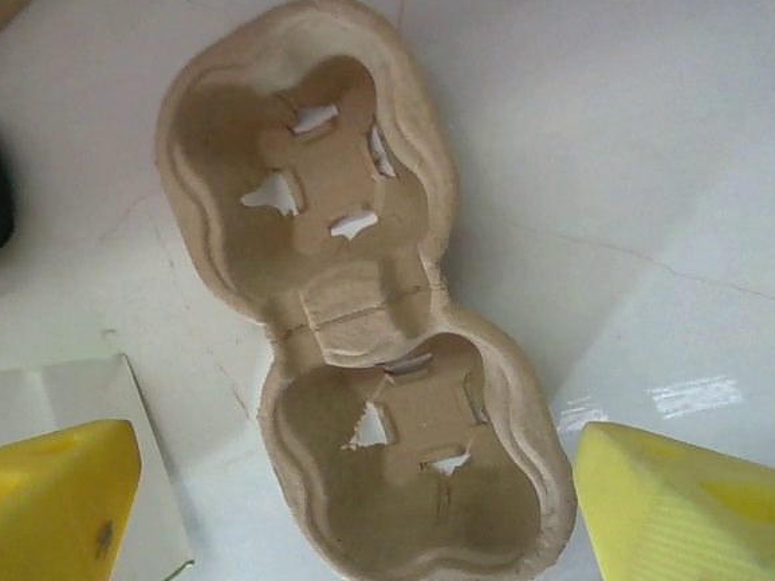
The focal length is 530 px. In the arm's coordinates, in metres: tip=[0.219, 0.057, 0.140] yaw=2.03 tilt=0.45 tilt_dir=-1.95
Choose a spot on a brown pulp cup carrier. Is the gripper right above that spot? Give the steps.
Brown pulp cup carrier: at (306, 168)
Spot straight below the gripper: (439, 323)
Gap right in the image ≈ -0.065 m
Gap up in the image ≈ 0.053 m
Image right, in the arm's axes = (cos(yaw), sin(yaw)) = (cos(2.03), sin(2.03)) = (-0.443, 0.896)
Image up, in the arm's axes = (-sin(yaw), cos(yaw)) = (-0.896, -0.443)
Move = gap right * image right + gap up * image up = -0.065 * (-0.443, 0.896) + 0.053 * (-0.896, -0.443) = (-0.019, -0.082) m
New position = tip + move = (0.219, 0.057) + (-0.019, -0.082) = (0.200, -0.025) m
Length of the move = sqrt((-0.019)^2 + (-0.082)^2) = 0.084 m
Lined up (within 0.02 m)? 0.084 >= 0.02, so no
